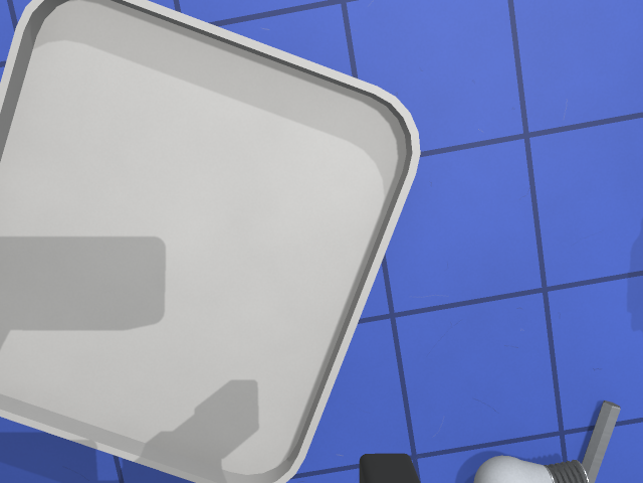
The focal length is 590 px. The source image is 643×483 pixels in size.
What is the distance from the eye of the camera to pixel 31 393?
20.3cm

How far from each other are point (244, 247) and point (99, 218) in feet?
0.163

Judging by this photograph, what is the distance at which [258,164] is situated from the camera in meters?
0.197

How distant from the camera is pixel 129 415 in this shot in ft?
0.677

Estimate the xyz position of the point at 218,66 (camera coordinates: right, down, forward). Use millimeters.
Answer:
(-34, -57, 191)

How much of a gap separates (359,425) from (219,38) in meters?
0.141

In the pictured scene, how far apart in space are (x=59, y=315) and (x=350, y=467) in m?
0.117

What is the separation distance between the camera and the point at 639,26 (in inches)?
7.89

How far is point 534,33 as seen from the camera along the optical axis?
19.9 centimetres

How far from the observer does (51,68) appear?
0.618 feet

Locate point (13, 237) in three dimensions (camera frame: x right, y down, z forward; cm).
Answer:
(-10.5, -0.1, 19.5)

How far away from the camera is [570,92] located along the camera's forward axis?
20.2cm

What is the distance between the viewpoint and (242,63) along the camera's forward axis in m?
0.192

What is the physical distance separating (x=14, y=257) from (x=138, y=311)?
0.046 m

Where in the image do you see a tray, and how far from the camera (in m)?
(169, 239), 0.198 m
